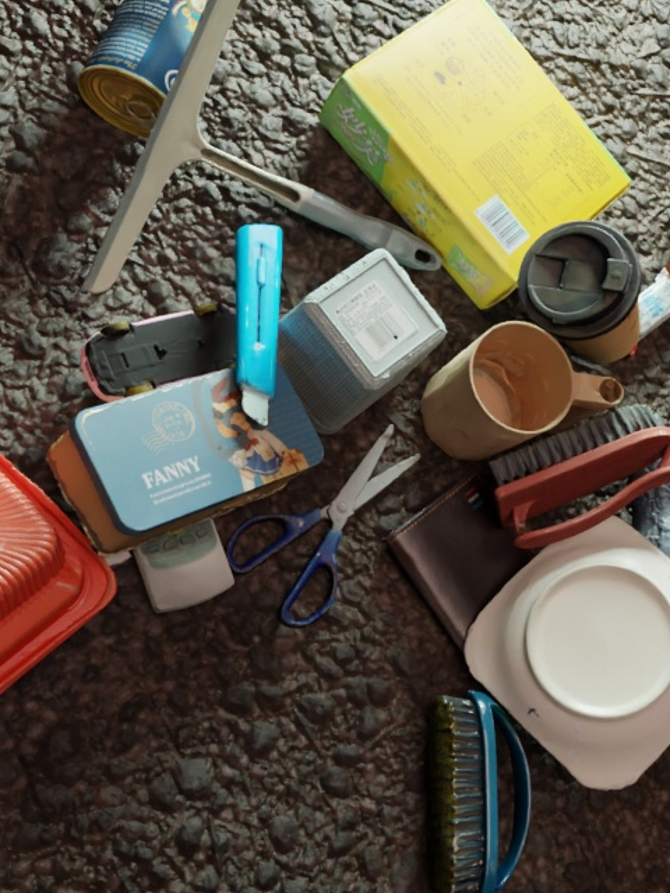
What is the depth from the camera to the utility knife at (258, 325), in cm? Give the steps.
Opposite edges: (260, 224), (257, 425)
Physical size across the line of sight ~ 13.8 cm
Size in the image = sqrt((260 - 257)**2 + (425 - 224)**2) = 201 px
Focal length ~ 1280 px
Depth = focal length * physical size / size in the image = 1280 * 13.8 / 201 = 87.9 cm
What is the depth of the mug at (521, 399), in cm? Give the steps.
Opposite edges: (438, 448), (610, 376)
Physical size across the line of sight ~ 14.0 cm
Size in the image = sqrt((610 - 438)**2 + (448 - 376)**2) = 186 px
Depth = focal length * physical size / size in the image = 1280 * 14.0 / 186 = 96.3 cm
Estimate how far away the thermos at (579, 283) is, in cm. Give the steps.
Opposite edges: (592, 220), (593, 361)
Physical size across the line of sight ~ 10.9 cm
Size in the image = sqrt((593 - 592)**2 + (361 - 220)**2) = 141 px
Depth = focal length * physical size / size in the image = 1280 * 10.9 / 141 = 99.0 cm
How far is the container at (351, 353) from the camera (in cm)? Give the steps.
Opposite edges: (293, 388), (421, 293)
Physical size across the line of sight ~ 11.4 cm
Size in the image = sqrt((421 - 293)**2 + (388 - 293)**2) = 159 px
Depth = focal length * physical size / size in the image = 1280 * 11.4 / 159 = 91.8 cm
